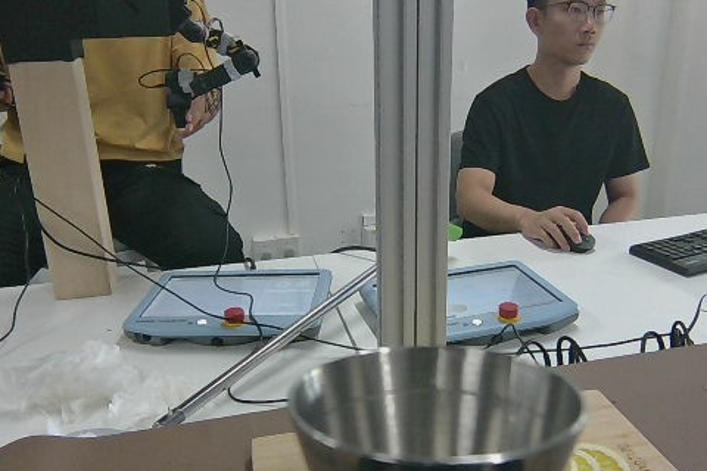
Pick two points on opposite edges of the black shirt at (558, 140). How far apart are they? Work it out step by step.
True span ≈ 50.0 cm
Edges: (468, 119), (647, 162)
Apparent span = √((647 - 468)² + (162 - 119)²) = 184 px
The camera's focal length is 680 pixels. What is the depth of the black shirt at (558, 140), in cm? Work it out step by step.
Depth = focal length · true span / apparent span = 680 · 50.0 / 184 = 184.8 cm
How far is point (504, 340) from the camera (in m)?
0.99
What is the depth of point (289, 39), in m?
2.38
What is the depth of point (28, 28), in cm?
102.9
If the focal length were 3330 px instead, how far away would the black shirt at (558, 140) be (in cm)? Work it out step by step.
Depth = focal length · true span / apparent span = 3330 · 50.0 / 184 = 904.9 cm
